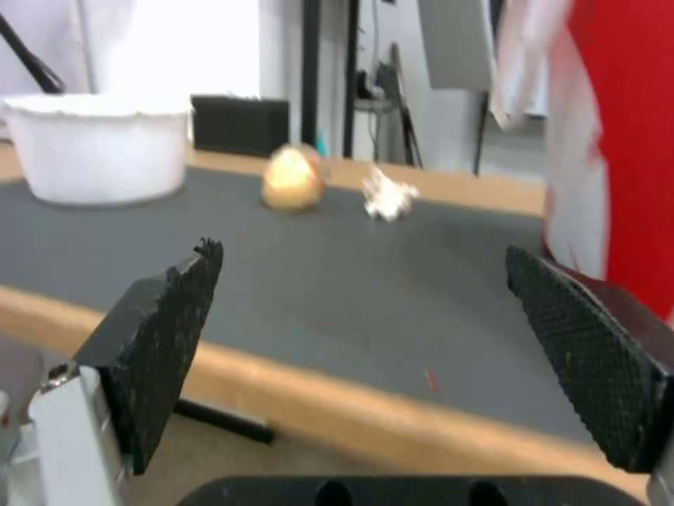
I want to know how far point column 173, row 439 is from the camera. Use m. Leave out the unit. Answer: 1.218
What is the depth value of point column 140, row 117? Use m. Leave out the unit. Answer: 0.417
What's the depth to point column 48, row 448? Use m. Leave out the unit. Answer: 0.060
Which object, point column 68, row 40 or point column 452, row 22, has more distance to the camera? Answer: point column 452, row 22
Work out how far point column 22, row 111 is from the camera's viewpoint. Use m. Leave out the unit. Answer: 0.390
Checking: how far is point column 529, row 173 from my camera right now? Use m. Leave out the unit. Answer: 2.748
